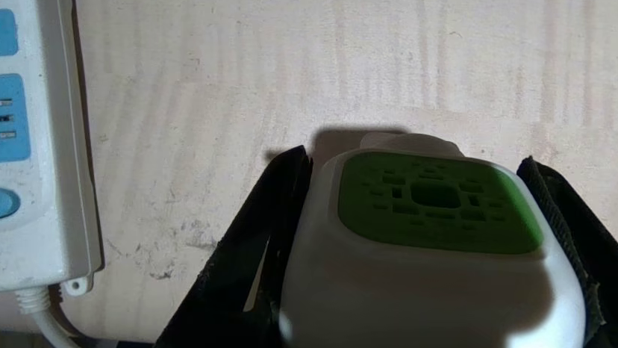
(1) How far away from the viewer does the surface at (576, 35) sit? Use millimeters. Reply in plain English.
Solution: The surface at (576, 35) appears at a camera distance of 232 millimeters.
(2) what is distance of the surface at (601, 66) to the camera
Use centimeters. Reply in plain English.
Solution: The camera is separated from the surface at (601, 66) by 23.1 centimeters.
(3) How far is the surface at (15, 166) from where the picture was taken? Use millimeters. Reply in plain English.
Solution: In this image, the depth of the surface at (15, 166) is roughly 219 millimeters.
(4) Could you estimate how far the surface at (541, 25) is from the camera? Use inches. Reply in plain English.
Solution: The surface at (541, 25) has a depth from the camera of 9.2 inches.
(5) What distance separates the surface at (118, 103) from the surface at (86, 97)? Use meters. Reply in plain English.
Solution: Between the surface at (118, 103) and the surface at (86, 97), the distance is 0.015 meters.
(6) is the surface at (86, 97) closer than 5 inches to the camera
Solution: Nope
